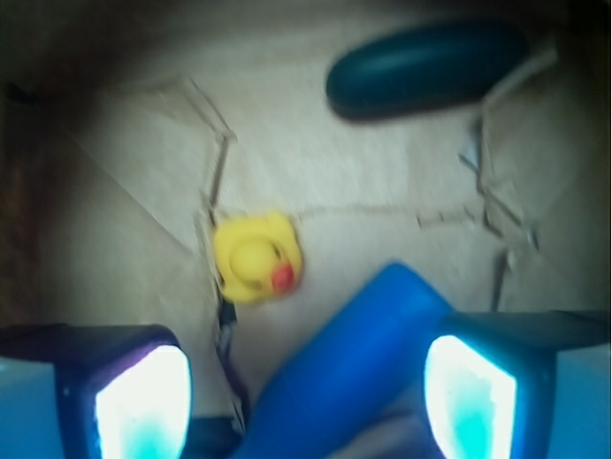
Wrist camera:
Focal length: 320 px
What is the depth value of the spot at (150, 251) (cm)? 13.4 centimeters
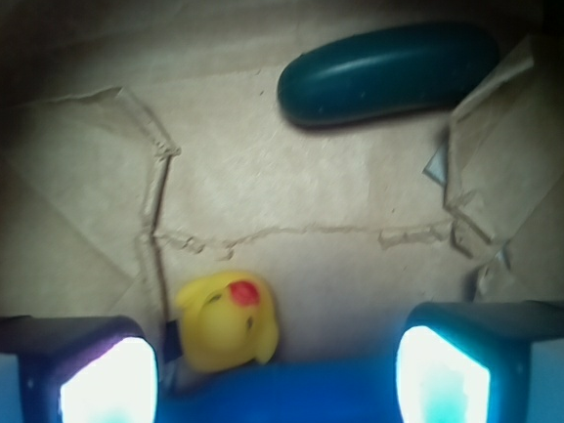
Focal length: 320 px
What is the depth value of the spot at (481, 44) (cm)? 10.5 centimeters
